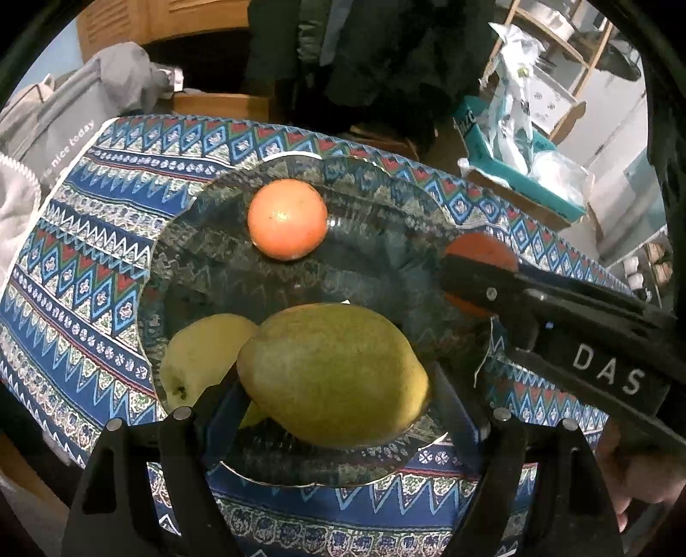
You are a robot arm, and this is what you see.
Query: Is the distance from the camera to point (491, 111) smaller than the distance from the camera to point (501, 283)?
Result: No
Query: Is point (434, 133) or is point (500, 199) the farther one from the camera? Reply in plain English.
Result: I think point (434, 133).
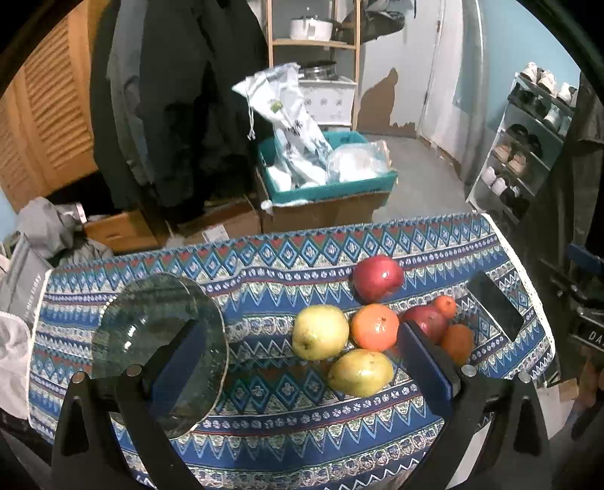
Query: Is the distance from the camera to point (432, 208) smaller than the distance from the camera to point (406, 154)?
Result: Yes
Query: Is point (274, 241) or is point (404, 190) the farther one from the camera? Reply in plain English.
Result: I think point (404, 190).
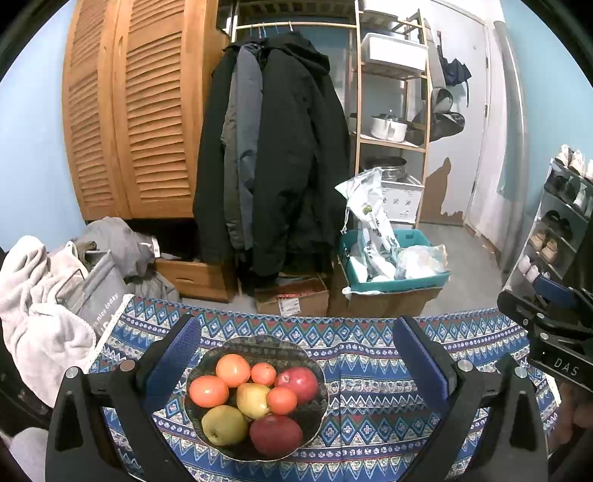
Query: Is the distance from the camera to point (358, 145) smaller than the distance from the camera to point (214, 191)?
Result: No
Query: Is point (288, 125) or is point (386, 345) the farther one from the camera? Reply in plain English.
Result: I think point (288, 125).
